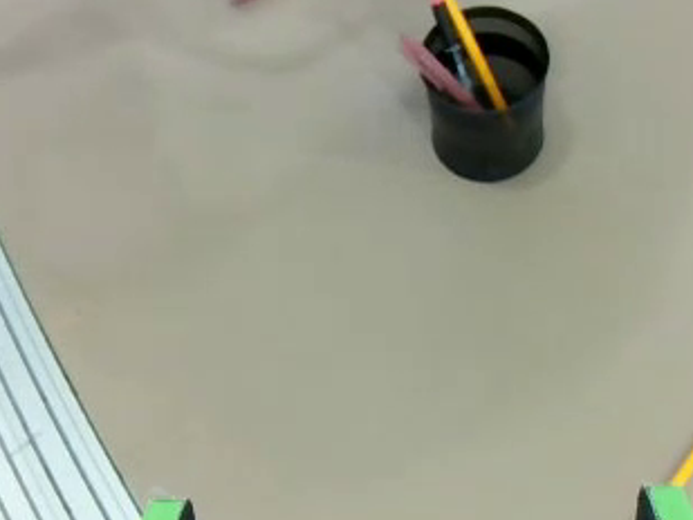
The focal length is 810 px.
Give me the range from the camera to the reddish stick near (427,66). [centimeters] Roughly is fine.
50 cm.
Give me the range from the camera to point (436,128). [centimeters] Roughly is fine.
55 cm.
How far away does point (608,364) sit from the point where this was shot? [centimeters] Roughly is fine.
52 cm.
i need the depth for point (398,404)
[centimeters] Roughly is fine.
53 cm.
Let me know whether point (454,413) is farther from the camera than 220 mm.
Yes.
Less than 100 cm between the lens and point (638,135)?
Yes.
